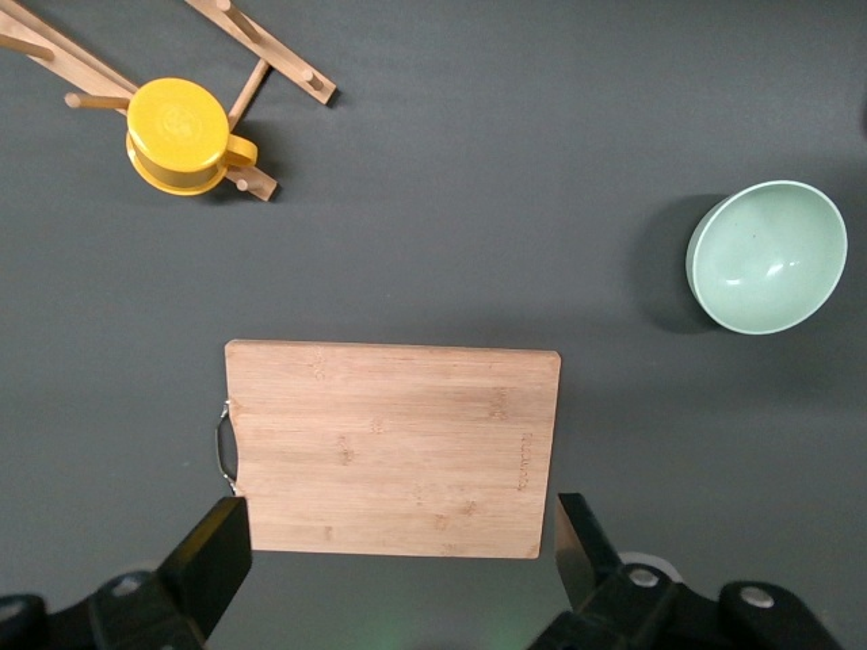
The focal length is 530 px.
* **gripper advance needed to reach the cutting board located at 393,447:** 37.4 centimetres
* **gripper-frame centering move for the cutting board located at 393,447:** left: 3.6 centimetres, down: 9.2 centimetres
